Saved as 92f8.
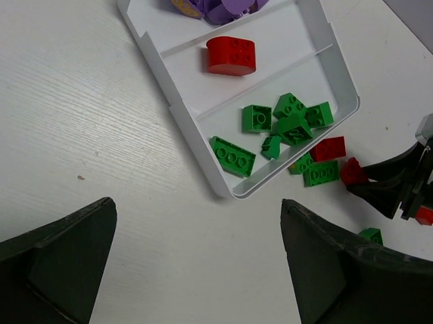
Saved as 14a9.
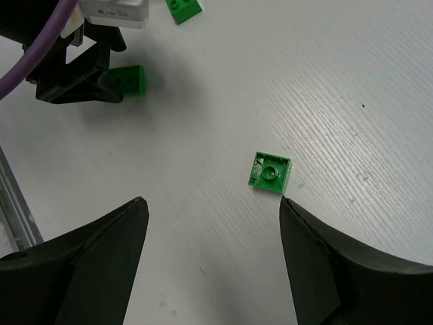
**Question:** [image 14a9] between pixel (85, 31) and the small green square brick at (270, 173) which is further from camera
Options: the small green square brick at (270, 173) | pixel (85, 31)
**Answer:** pixel (85, 31)

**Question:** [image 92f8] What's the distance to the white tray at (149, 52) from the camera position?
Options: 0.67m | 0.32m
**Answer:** 0.32m

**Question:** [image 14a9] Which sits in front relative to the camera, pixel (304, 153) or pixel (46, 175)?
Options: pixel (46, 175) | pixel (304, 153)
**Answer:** pixel (304, 153)

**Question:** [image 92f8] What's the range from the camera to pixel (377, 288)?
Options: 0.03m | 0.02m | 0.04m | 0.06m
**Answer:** 0.06m

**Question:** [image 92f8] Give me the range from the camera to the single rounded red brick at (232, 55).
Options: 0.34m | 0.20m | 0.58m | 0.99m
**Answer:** 0.34m

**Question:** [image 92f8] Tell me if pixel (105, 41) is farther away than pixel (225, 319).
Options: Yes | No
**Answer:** No

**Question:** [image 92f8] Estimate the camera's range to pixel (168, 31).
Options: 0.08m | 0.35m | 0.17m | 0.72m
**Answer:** 0.35m

